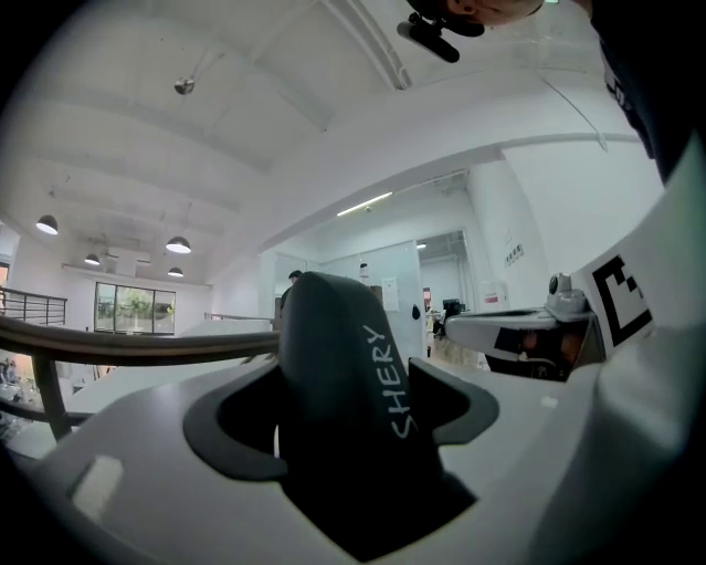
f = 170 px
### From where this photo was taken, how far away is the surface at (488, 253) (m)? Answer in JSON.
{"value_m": 2.18}

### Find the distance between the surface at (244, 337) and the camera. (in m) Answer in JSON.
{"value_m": 0.49}

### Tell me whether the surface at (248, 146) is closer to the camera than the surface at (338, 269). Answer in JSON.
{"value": true}

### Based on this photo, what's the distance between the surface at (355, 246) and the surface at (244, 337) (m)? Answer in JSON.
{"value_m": 3.50}

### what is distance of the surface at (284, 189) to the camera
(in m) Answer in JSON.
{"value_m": 2.19}

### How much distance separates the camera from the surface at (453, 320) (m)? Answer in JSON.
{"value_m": 0.14}

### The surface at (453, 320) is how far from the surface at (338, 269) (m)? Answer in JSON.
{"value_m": 3.98}

